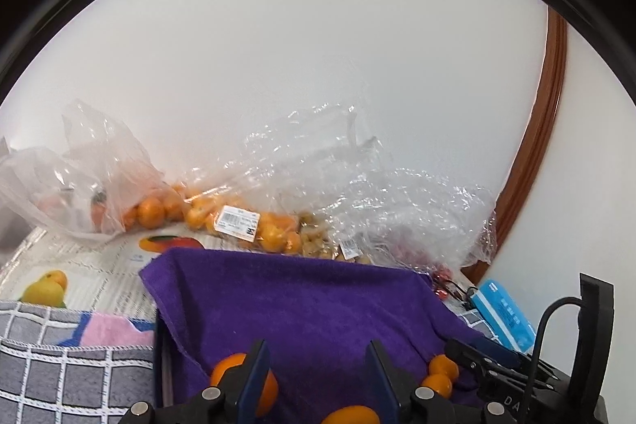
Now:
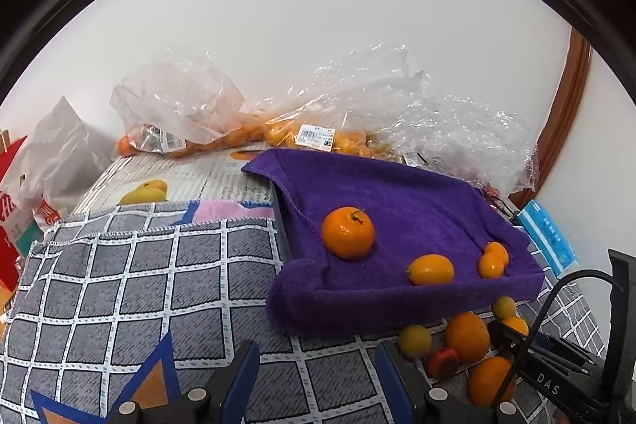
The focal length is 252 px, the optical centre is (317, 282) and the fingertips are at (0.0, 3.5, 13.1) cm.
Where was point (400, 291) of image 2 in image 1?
out of view
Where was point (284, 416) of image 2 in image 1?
out of view
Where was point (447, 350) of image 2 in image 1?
out of view
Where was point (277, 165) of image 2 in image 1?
[170, 277]
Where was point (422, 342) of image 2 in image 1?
out of view
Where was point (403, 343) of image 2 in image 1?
out of view
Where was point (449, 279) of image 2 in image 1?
out of view
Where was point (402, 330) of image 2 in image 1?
out of view
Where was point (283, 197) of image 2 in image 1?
[168, 332]
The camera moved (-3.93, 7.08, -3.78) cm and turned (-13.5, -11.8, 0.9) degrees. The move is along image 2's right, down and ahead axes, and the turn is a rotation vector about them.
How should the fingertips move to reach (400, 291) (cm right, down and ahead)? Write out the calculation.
Match in image 1: out of view, so can't triangulate
Estimated depth ≈ 15.3 cm
Right of the camera ≈ 5.2 cm
Down from the camera ≈ 0.6 cm
Offset = (right, down, depth) − fingertips = (5.2, 0.6, 15.3) − (0.0, 3.5, 13.1) = (5.2, -2.9, 2.2) cm
Between the fingers? no
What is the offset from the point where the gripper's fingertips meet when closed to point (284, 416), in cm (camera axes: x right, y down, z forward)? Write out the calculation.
Match in image 1: out of view, so can't triangulate
Estimated depth ≈ 12.4 cm
Right of the camera ≈ -1.8 cm
Down from the camera ≈ 7.4 cm
Offset = (right, down, depth) − fingertips = (-1.8, 7.4, 12.4) − (0.0, 3.5, 13.1) = (-1.8, 3.9, -0.7) cm
Between the fingers? no
